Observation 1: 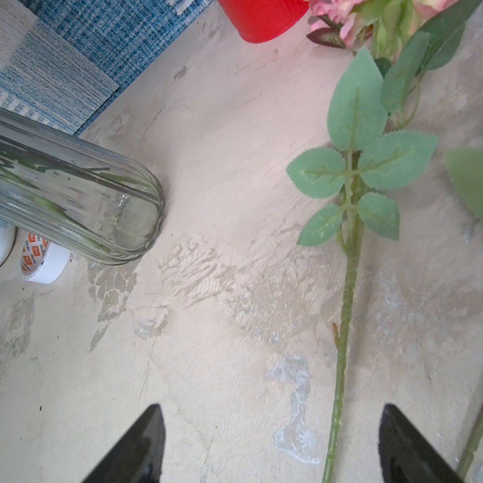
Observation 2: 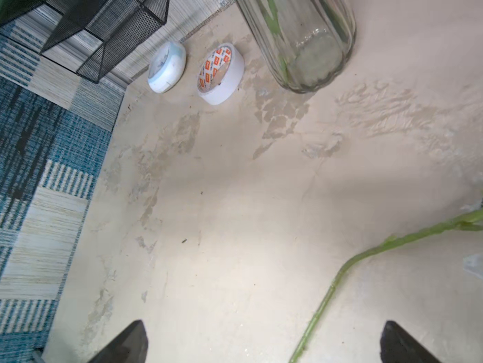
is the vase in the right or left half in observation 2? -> right
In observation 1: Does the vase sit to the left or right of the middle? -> left
